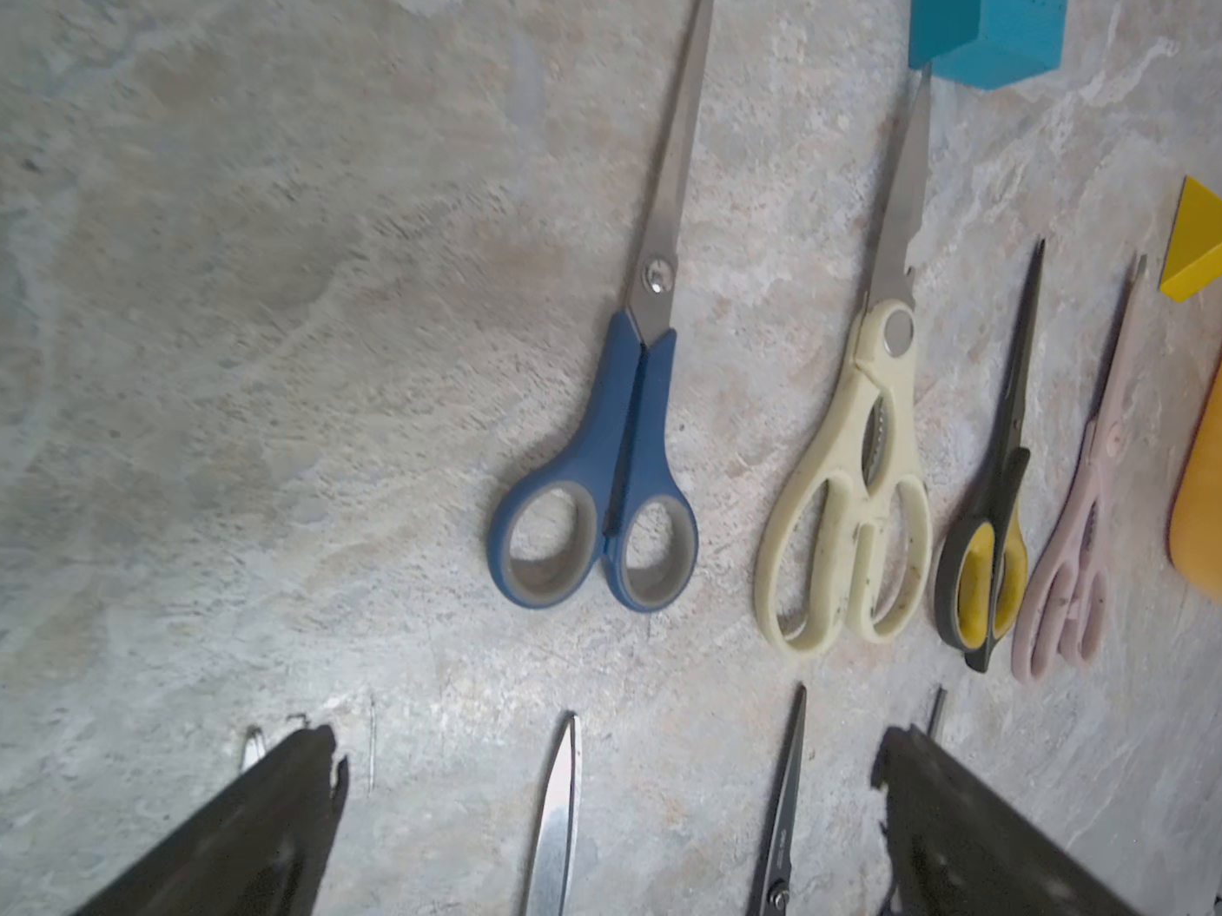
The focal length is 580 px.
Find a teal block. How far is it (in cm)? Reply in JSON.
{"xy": [991, 20], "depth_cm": 18.4}
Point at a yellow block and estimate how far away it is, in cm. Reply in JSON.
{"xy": [1203, 240], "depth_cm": 30.3}
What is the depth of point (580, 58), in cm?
14.9
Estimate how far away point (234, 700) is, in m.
0.13
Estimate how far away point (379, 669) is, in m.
0.15
